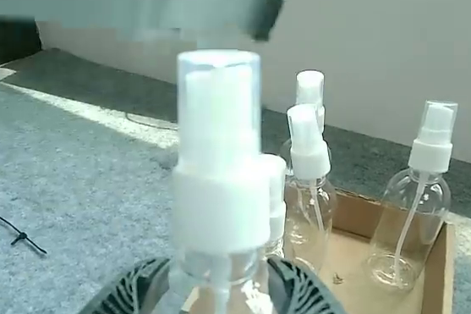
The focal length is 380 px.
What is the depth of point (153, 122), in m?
0.496
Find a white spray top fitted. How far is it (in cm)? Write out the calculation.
Position in the image: (431, 147)
Endpoints: (427, 171), (440, 101)
Apparent span = sqrt((440 - 427)^2 + (171 - 101)^2) = 71 px
Real span: about 4.2 cm
Distance = focal length * real span / apparent span = 380 * 4.2 / 71 = 22.5 cm
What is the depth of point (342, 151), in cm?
44.4
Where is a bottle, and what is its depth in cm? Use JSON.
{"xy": [416, 196], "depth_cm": 24.8}
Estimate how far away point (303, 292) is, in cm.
9.9
